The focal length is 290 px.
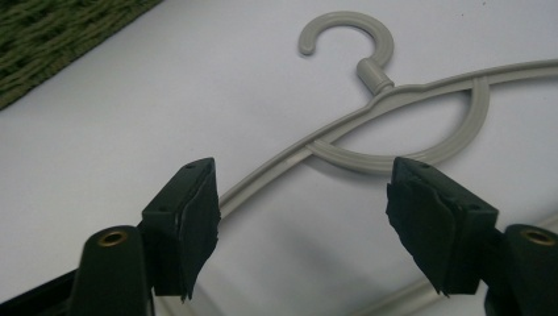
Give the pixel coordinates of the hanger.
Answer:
(395,92)

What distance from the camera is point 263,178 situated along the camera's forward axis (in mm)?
164

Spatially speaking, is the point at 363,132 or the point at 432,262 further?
the point at 363,132

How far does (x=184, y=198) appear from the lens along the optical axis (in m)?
0.073

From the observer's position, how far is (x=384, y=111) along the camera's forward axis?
178 millimetres

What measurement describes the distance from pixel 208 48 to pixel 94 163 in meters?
0.110

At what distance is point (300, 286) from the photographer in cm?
14.0

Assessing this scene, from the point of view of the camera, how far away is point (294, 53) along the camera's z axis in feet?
0.675

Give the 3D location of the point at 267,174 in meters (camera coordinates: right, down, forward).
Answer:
(-0.006, 0.010, 0.165)

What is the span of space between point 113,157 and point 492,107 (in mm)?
239

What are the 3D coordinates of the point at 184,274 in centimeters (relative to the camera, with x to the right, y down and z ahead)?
(-2.2, 2.8, 6.8)

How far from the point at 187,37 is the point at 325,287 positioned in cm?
19.4

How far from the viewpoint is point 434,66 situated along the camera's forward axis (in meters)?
0.197

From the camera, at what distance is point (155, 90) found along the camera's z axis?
0.636 feet

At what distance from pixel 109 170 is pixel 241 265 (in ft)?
0.319

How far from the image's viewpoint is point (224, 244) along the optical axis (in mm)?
149

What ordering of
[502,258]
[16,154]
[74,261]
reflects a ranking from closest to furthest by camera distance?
[502,258] < [74,261] < [16,154]

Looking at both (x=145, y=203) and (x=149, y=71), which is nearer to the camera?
(x=145, y=203)
